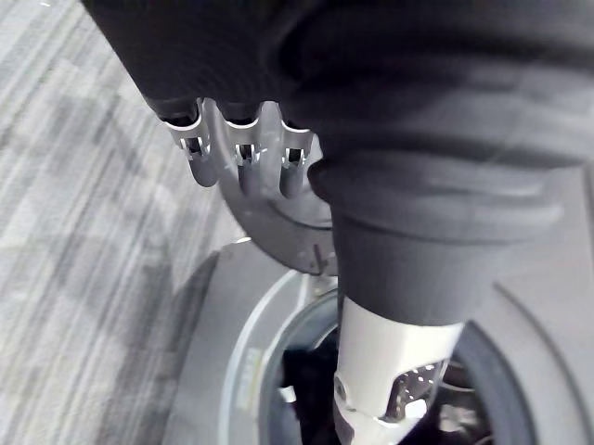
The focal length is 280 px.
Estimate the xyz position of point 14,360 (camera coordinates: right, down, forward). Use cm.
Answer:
(-45.2, 20.2, 43.1)

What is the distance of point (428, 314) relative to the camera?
6.6cm

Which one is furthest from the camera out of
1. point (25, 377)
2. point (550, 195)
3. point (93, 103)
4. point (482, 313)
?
point (93, 103)

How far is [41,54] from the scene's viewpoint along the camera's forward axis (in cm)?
49.8

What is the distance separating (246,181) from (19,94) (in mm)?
550

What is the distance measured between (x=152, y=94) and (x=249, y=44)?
5.0cm

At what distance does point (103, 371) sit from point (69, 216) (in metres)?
0.28

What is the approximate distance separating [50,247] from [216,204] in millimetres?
317

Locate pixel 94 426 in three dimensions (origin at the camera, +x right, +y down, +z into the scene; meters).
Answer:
(-0.366, 0.342, 0.485)

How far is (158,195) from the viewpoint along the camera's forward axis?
1.983ft

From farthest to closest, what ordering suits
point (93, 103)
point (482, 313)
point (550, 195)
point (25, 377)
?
point (93, 103) > point (25, 377) > point (482, 313) > point (550, 195)

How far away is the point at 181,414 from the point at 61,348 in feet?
0.84

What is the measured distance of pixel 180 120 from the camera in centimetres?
12.8

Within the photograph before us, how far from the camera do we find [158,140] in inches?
24.32

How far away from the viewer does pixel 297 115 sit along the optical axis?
0.222 ft

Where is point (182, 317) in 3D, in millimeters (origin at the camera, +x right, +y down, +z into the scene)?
(-261, 185, 600)

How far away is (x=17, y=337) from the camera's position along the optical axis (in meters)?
0.44

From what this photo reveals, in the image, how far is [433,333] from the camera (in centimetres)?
6.9

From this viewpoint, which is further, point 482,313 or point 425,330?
point 482,313

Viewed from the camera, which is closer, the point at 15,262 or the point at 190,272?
the point at 15,262

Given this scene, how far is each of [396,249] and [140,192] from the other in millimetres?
637

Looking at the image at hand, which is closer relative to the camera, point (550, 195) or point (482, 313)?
point (550, 195)

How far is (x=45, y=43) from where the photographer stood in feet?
1.66
